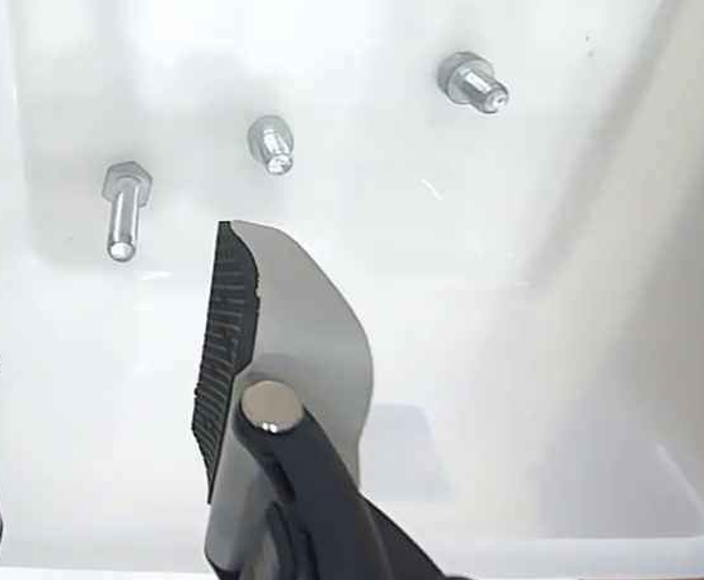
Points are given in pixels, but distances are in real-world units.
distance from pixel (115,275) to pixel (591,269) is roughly 163 mm
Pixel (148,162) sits 174 mm from the camera.
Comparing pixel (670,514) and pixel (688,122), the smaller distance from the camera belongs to pixel (670,514).
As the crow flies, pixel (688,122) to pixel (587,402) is 115 mm.
